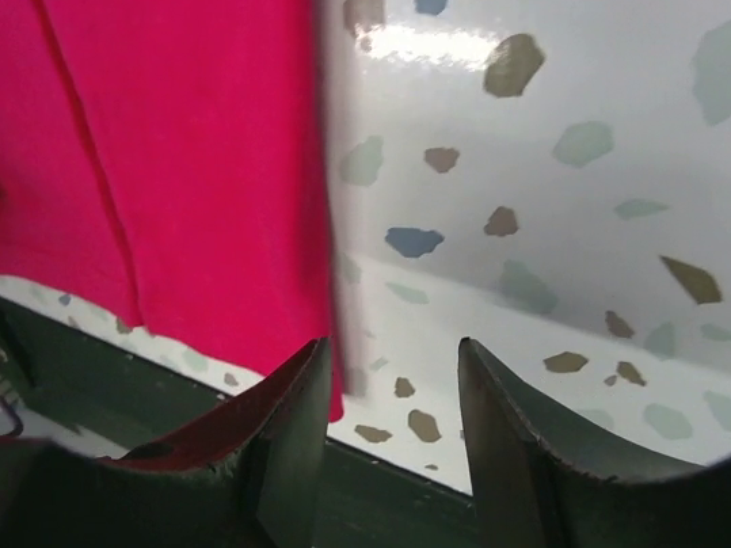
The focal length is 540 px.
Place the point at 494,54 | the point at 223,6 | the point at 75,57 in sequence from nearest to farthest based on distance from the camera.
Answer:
the point at 494,54 → the point at 223,6 → the point at 75,57

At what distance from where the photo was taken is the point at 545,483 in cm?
6.2

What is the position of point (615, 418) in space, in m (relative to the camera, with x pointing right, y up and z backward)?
(0.080, -0.046, -0.165)

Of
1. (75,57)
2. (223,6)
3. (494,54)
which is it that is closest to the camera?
(494,54)

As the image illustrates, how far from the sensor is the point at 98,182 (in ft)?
0.723

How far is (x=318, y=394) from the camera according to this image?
0.393 ft

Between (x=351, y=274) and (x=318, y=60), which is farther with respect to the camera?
(x=351, y=274)

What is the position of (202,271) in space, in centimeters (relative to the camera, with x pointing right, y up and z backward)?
(-6.5, 0.1, -21.9)

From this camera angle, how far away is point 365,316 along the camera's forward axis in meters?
0.196

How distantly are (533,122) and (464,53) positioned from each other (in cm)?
2.3

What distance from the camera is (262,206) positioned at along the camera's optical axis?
0.175m

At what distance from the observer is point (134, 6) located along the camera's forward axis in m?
0.161

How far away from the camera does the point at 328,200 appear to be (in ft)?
0.568

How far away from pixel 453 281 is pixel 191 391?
187mm

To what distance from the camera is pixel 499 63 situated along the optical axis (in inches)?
4.85

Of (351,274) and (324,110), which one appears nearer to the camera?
(324,110)

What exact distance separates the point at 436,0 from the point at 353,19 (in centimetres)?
2.3

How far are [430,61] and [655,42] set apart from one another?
5.1cm

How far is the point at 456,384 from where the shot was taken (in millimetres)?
193

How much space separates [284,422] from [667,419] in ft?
0.418

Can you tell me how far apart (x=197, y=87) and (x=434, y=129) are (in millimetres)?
77

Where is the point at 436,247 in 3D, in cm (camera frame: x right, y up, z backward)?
(2.2, 0.8, -16.3)

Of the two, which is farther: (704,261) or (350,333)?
(350,333)
